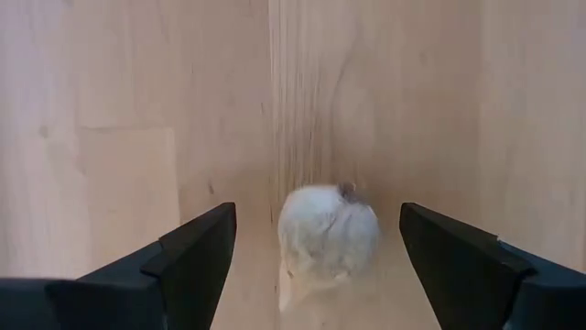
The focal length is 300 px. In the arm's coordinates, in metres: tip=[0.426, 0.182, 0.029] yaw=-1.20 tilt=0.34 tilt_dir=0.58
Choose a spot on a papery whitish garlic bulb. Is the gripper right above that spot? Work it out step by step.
Papery whitish garlic bulb: pixel (328, 223)
Where the gripper would land: (322, 219)
Offset right in the image ≈ 0.002 m
Offset up in the image ≈ 0.000 m
Image right, in the arm's axes = (cos(yaw), sin(yaw)) = (cos(-1.20), sin(-1.20)) = (0.362, -0.932)
Image up, in the arm's axes = (-sin(yaw), cos(yaw)) = (0.932, 0.362)
Move = offset right × image right + offset up × image up = 0.002 × (0.362, -0.932) + 0.000 × (0.932, 0.362) = (0.001, -0.002) m
New position = tip + move = (0.426, 0.182) + (0.001, -0.002) = (0.427, 0.180) m
Distance to move = √(0.001² + (-0.002)²) = 0.002 m
Lined up (within 0.02 m)? 0.002 < 0.02, so yes
